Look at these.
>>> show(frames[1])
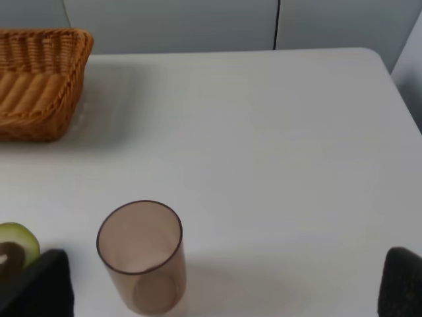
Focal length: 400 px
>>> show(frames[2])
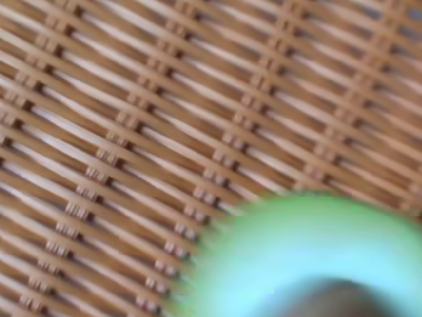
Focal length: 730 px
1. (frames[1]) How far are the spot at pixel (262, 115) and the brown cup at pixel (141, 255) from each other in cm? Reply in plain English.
Roughly 27.1 cm in a straight line.
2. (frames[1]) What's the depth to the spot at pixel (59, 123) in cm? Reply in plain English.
Approximately 51.1 cm.
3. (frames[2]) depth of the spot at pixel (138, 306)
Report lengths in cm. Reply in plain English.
It's roughly 20.5 cm from the lens.
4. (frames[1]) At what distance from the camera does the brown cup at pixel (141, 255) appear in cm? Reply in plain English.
Maybe 40.5 cm.
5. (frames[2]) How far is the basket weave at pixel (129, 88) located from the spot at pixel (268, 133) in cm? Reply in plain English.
Approximately 4.0 cm.
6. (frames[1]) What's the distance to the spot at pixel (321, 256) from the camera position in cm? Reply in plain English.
Somewhere near 41.6 cm.
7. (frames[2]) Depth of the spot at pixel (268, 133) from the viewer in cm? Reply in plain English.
20.6 cm, roughly.
